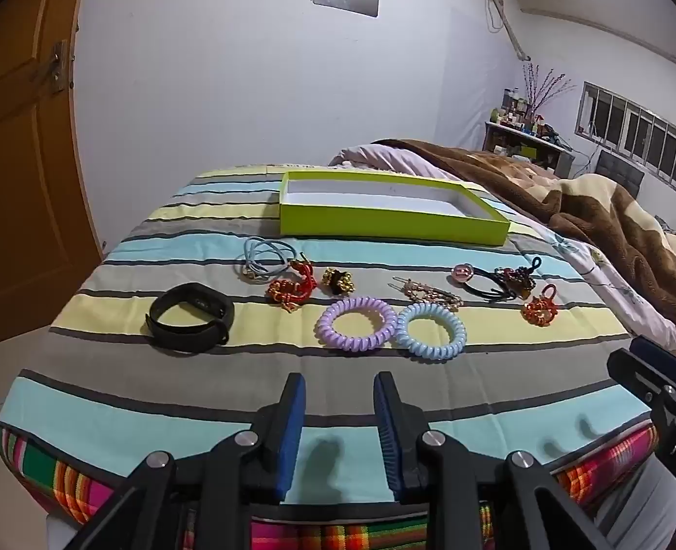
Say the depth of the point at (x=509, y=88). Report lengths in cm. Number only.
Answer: 201.3
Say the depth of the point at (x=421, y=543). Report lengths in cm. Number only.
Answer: 8.8
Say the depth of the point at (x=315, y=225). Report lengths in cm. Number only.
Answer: 30.4
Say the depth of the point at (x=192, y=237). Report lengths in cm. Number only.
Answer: 29.3
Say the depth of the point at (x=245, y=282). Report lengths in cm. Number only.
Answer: 23.7
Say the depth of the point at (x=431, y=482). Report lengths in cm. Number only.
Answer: 6.1
